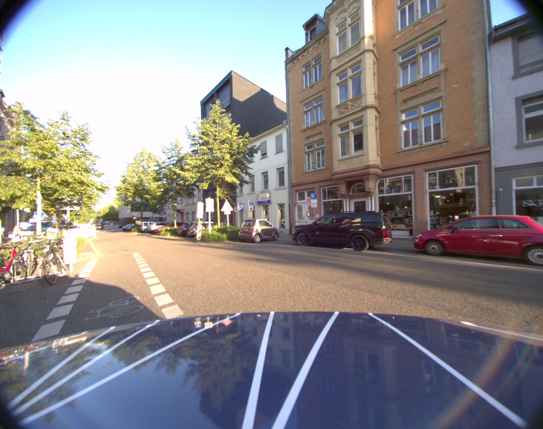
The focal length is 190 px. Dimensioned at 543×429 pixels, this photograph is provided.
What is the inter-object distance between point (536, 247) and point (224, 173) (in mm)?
15918

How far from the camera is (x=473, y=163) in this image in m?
9.17

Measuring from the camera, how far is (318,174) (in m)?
15.1

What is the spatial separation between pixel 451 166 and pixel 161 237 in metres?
25.2

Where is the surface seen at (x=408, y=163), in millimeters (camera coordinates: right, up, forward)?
(7802, 3036, 10966)

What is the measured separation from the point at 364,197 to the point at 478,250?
6.78m

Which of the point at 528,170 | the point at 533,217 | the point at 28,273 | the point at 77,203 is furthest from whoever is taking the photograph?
the point at 77,203

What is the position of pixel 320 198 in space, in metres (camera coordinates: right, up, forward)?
(3.78, 1.41, 15.14)

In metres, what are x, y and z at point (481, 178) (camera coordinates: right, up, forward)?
(9.89, 1.82, 9.01)

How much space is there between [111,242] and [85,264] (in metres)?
10.2

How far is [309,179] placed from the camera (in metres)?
15.7

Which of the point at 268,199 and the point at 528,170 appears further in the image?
the point at 268,199

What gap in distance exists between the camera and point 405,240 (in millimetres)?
11112

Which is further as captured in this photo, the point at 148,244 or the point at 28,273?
the point at 148,244

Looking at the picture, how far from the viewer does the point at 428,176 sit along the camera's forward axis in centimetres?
1256

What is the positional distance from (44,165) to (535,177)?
2072 centimetres

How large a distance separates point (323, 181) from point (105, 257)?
14.0 meters

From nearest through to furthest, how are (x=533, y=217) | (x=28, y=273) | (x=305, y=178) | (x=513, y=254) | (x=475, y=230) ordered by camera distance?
(x=28, y=273)
(x=513, y=254)
(x=475, y=230)
(x=533, y=217)
(x=305, y=178)

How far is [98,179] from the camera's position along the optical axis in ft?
56.9

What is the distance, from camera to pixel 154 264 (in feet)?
23.5

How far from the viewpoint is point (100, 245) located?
47.8 ft

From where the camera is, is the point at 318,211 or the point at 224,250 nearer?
the point at 224,250

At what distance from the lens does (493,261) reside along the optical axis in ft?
22.2
